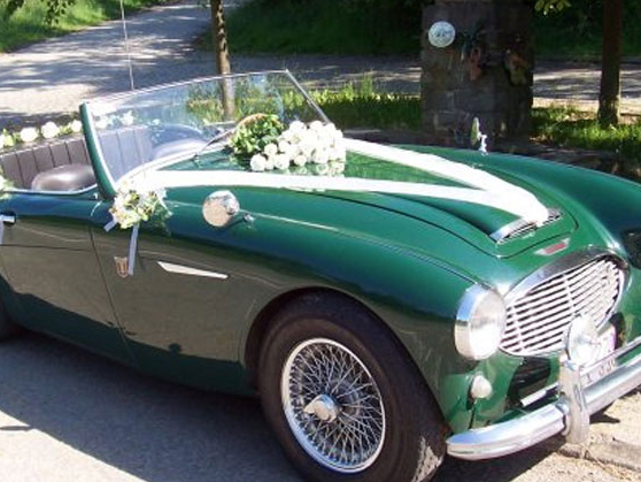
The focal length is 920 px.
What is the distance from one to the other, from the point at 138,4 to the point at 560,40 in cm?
2122

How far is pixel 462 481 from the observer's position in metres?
3.55

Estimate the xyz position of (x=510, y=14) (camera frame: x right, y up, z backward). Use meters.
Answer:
(1.70, 2.03, -8.29)

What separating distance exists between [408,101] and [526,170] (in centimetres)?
661

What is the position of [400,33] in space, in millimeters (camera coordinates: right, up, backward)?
(1686, 4370, -19488)

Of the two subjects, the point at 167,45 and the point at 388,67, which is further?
the point at 167,45

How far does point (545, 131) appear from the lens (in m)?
9.06

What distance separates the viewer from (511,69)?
826 cm

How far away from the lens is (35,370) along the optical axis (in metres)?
4.81

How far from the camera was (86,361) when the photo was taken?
4.92m

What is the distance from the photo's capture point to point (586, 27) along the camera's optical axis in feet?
56.4

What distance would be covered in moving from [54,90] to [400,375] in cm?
1424

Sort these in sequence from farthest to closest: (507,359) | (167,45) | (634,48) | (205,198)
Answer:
(167,45) > (634,48) > (205,198) > (507,359)

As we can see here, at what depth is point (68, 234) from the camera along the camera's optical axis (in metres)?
4.21

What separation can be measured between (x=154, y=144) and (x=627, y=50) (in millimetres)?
13692

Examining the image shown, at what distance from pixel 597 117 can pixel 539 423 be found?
7.08m

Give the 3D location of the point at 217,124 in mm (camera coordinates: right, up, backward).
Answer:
(-515, 581, -4601)

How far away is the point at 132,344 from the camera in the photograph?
160 inches

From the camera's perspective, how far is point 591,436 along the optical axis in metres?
3.82

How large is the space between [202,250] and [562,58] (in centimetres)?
1460

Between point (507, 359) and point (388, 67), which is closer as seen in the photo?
point (507, 359)

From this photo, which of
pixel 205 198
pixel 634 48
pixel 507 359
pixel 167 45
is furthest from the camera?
pixel 167 45

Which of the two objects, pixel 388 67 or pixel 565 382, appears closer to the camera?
pixel 565 382
